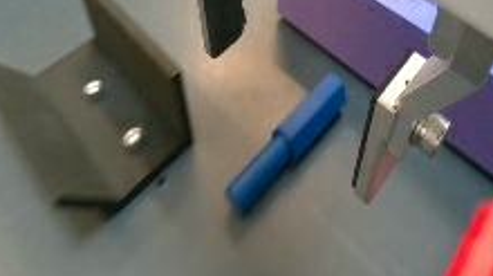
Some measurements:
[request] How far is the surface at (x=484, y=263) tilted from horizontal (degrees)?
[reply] 1 degree
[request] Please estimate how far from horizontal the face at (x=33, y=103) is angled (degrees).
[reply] 52 degrees
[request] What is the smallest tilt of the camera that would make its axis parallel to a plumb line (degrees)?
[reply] 42 degrees
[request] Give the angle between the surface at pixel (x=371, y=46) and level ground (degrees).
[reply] 88 degrees
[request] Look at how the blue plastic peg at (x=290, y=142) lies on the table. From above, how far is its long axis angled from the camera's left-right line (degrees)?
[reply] 42 degrees
